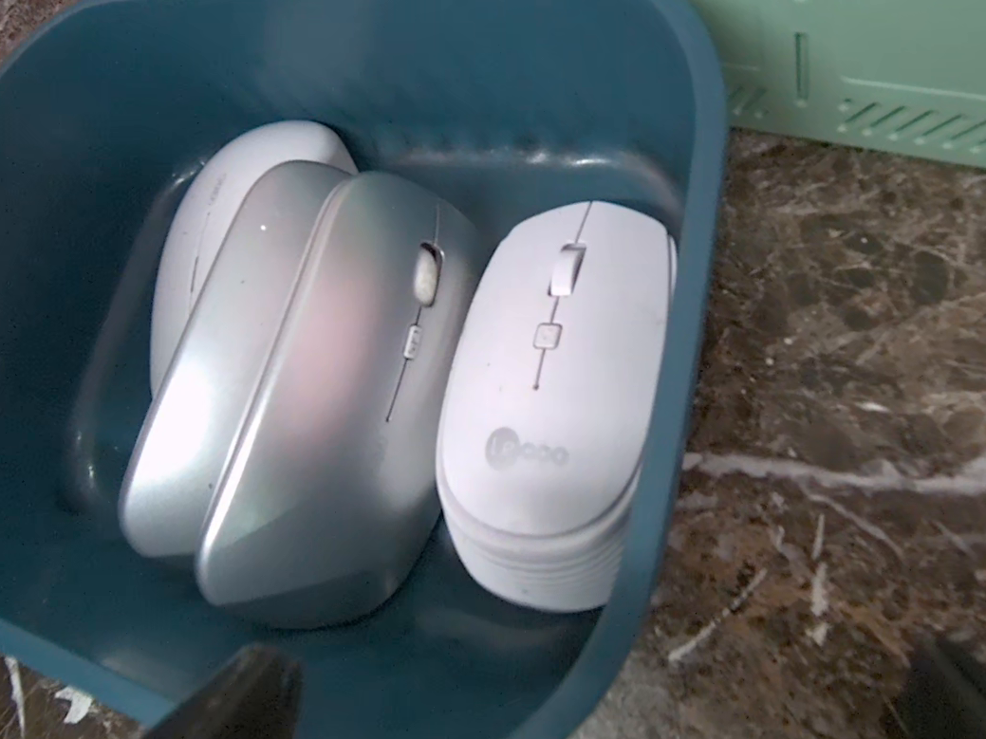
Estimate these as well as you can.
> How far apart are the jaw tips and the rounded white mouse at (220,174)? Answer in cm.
Something like 19.4 cm.
